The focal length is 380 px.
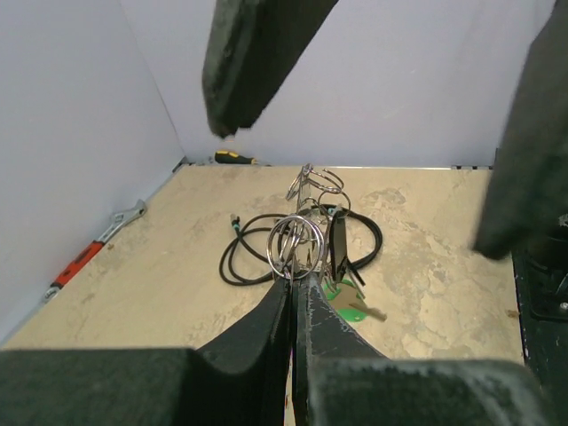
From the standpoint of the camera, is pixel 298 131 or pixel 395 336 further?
pixel 298 131

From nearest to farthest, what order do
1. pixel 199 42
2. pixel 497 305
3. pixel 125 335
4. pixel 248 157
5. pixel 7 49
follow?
pixel 497 305, pixel 125 335, pixel 7 49, pixel 199 42, pixel 248 157

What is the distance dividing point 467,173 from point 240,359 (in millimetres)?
715

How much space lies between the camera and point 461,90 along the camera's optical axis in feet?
2.166

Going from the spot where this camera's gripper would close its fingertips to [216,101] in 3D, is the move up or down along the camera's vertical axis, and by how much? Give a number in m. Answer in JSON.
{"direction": "up", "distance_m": 0.042}

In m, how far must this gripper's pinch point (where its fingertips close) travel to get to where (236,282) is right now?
0.452

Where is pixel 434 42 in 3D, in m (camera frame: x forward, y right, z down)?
(0.628, 0.256, -0.291)

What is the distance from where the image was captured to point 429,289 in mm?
497

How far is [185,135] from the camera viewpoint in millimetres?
979

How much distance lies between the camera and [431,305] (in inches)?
18.74

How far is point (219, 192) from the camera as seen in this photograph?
2.688 feet

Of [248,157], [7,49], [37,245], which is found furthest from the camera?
[248,157]

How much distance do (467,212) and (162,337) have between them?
0.501 metres

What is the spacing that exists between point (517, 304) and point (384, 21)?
1.627 feet

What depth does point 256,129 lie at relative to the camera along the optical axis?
883 mm

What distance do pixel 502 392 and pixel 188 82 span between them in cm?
92.4

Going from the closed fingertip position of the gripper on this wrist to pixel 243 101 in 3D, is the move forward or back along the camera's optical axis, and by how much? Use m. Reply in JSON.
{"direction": "back", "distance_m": 0.085}

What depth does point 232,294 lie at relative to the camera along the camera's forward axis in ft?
1.888

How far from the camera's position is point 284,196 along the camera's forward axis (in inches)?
29.64

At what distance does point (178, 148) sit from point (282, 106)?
319 mm

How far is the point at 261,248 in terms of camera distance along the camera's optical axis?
64.2cm

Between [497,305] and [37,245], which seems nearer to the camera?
[497,305]

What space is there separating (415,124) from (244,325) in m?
0.722

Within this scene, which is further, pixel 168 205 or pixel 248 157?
pixel 248 157

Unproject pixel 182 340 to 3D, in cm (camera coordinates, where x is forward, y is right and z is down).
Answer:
(52.8, -13.7, 17.2)

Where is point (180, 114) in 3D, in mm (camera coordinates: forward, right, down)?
(941, -246, -235)

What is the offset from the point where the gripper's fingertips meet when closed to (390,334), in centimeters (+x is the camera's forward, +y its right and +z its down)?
(31.1, 12.6, 12.4)
